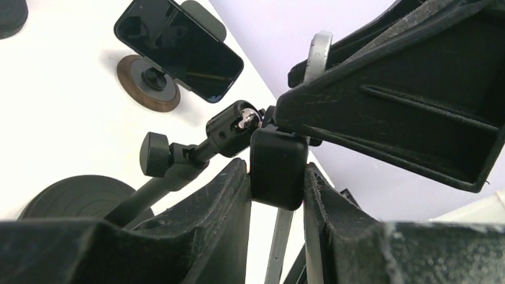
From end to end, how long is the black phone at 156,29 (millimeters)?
149
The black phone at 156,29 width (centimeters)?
7.3
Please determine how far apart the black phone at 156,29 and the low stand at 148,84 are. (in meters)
0.085
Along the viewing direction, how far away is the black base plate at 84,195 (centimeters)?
27.1
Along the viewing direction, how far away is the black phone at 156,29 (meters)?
0.363
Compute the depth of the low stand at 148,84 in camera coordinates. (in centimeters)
41.7
